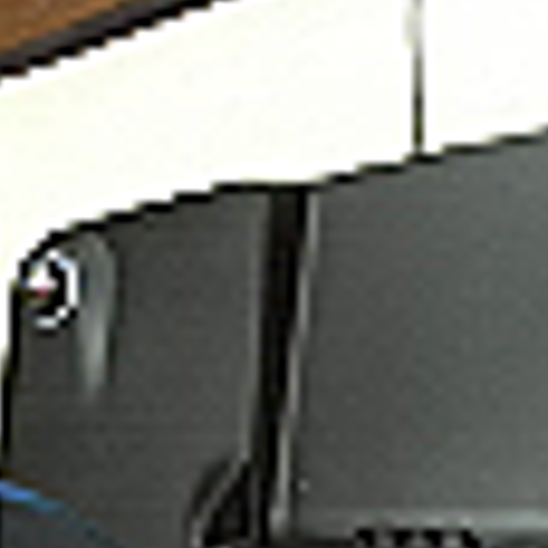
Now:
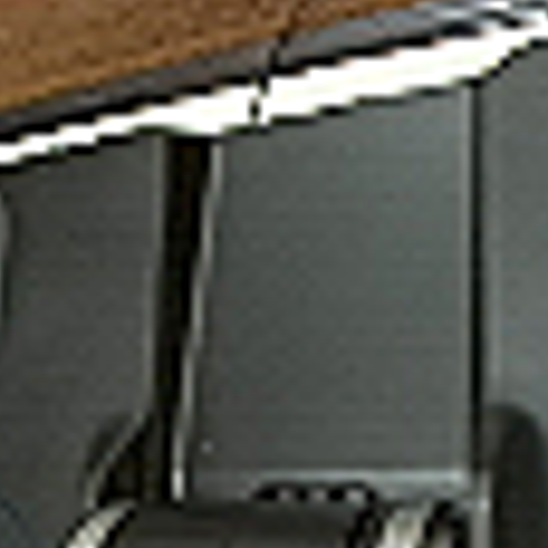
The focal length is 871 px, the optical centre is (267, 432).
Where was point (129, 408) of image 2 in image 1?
[232, 451]
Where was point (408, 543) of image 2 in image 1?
out of view
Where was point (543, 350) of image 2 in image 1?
out of view
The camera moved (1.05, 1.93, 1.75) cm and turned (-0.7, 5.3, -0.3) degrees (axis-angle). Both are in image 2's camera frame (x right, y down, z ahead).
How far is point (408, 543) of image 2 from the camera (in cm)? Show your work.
Same point in image 1: out of view, so can't triangulate
Estimated depth ≈ 34.0 cm
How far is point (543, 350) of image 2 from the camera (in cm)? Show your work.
Same point in image 1: out of view, so can't triangulate
Estimated depth ≈ 41.1 cm
